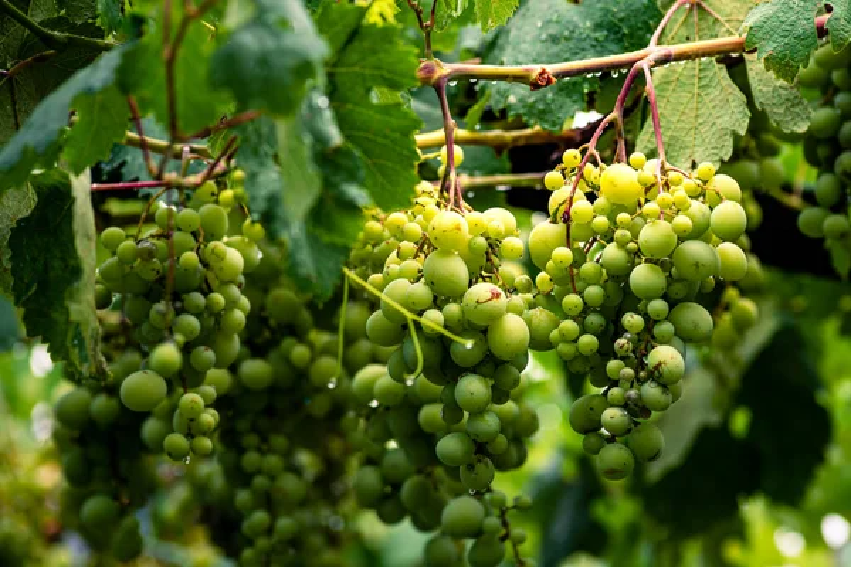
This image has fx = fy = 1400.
- At what distance from the camera does the grape stem located at (404,311) appear? (Unit: cm) Leave out the unit.
= 53.6
- I'd like the distance from the camera to the point at (275,95). (Unit: cm) Leave out the unit.
= 42.1
- How far is the grape bunch located at (446,373) from where the picture was taken? (Unit: cm) Leave out the unit.
= 55.6
